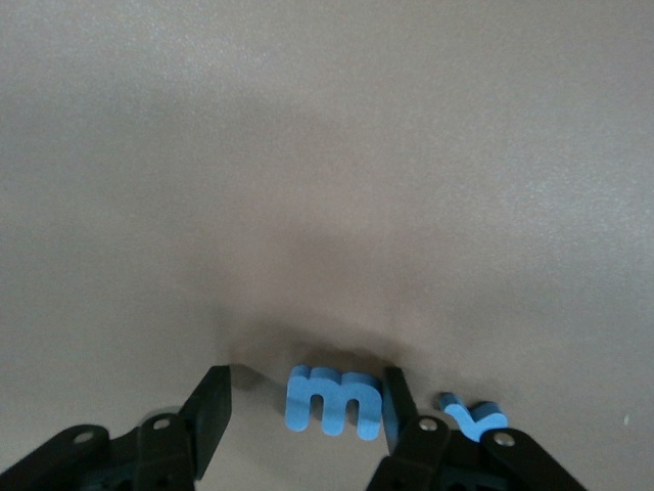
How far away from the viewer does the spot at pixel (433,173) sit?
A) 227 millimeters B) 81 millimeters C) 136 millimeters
C)
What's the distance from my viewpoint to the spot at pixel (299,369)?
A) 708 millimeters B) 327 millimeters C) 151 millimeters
C)
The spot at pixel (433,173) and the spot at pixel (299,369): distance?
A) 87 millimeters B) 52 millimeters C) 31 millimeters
A)
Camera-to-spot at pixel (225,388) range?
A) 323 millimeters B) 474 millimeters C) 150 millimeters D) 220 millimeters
C)
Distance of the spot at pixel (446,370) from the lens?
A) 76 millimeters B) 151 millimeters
B)
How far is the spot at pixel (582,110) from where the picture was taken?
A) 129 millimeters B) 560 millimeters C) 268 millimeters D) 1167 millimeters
A)
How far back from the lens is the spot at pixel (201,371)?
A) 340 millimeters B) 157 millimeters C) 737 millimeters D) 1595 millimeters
B)
